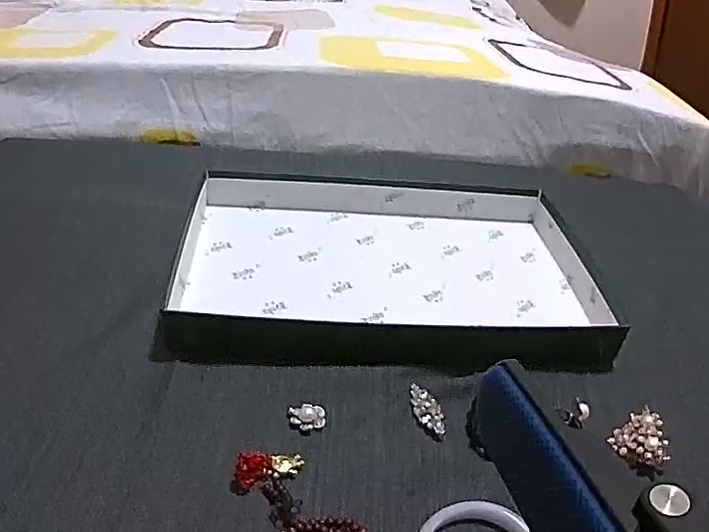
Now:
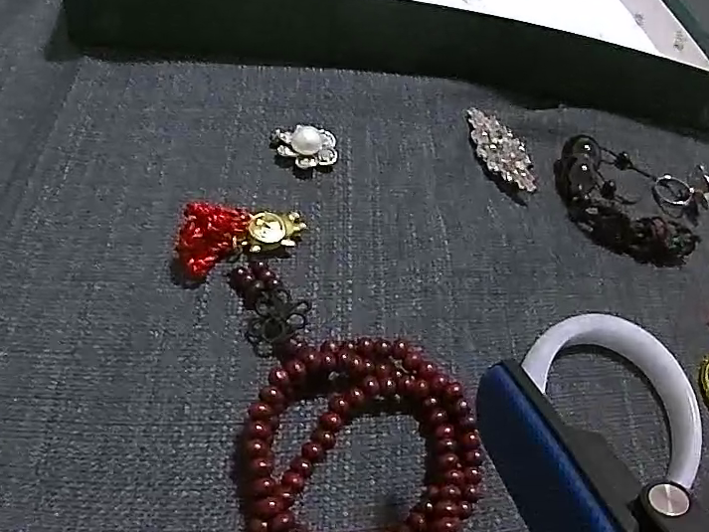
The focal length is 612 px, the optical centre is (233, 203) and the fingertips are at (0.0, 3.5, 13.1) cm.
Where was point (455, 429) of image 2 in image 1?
out of view
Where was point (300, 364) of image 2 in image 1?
[294, 529]
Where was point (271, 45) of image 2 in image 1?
[290, 354]
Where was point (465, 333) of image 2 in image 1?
[391, 513]
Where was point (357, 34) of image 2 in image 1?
[342, 347]
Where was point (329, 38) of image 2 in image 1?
[325, 350]
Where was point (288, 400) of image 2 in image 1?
out of view
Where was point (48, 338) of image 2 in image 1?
[163, 517]
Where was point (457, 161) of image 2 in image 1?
[400, 417]
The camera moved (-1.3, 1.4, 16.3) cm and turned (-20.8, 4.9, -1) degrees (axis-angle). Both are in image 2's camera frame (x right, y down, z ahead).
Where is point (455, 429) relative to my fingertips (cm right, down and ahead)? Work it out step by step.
Match in image 1: out of view, so can't triangulate
Depth by eye ≈ 13.9 cm
Right of the camera ≈ 5.6 cm
Down from the camera ≈ 5.7 cm
From the fingertips = (right, down, depth) − fingertips = (5.6, 5.7, 13.9) − (0.0, 3.5, 13.1) = (5.6, 2.2, 0.8) cm
If I closed now, would that point be between the fingertips? no
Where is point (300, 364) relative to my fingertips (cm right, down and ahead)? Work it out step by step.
Match in image 1: (294, 529)
Lens distortion: too large to triangulate
Depth by eye ≈ 14.1 cm
Right of the camera = (x − centre x) × depth / focal length = (300 − 233) × 14.1 / 612 = 1.5 cm
Down from the camera = (y − centre y) × depth / focal length = (364 − 203) × 14.1 / 612 = 3.7 cm
From the fingertips = (right, down, depth) − fingertips = (1.5, 3.7, 14.1) − (0.0, 3.5, 13.1) = (1.5, 0.2, 1.0) cm
If I closed now, would that point be between the fingertips? maybe
